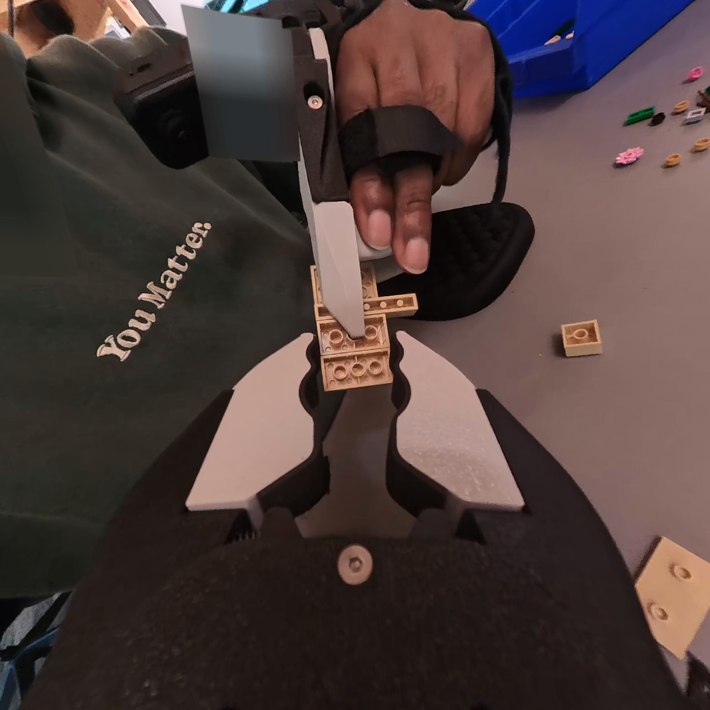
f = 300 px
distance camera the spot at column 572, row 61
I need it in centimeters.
29.0 cm.
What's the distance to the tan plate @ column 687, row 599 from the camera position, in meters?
0.102 m.
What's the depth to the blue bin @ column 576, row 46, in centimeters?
27.9 cm.
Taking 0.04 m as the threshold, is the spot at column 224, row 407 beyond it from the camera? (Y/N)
Y.
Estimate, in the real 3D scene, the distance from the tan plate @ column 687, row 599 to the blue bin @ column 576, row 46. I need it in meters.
0.423 m.
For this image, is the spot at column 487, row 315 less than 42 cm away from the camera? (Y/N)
Y.
